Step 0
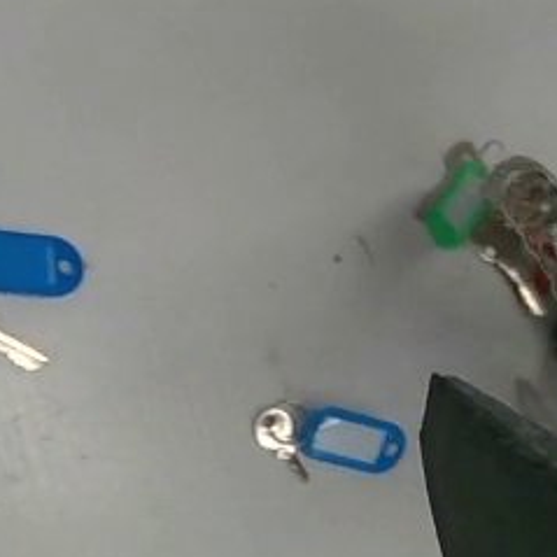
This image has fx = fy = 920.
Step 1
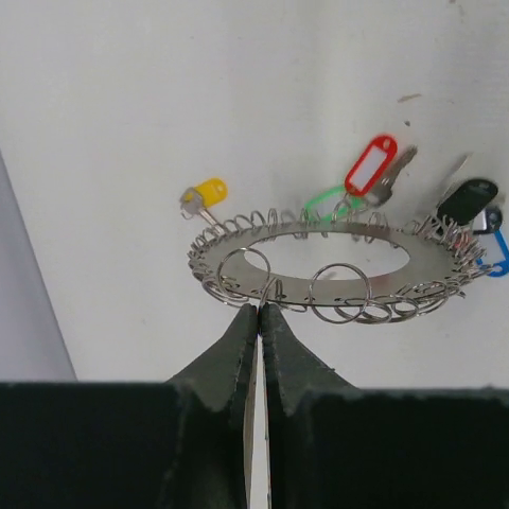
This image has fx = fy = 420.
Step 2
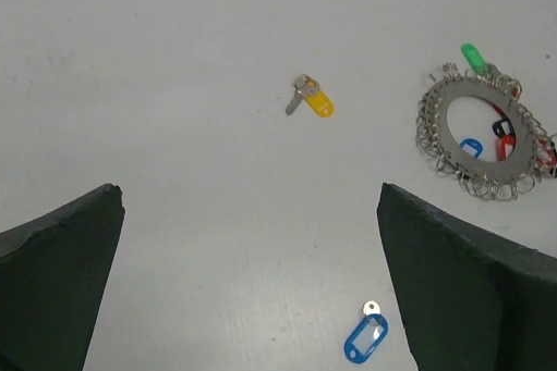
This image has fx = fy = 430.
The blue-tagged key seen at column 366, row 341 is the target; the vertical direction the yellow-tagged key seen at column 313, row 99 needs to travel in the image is down.
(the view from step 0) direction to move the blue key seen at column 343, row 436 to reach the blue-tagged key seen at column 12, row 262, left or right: left
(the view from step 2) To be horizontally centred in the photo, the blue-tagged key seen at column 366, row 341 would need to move left.
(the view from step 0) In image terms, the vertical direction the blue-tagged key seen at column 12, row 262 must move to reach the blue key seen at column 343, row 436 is down.
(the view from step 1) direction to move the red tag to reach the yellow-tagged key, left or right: left
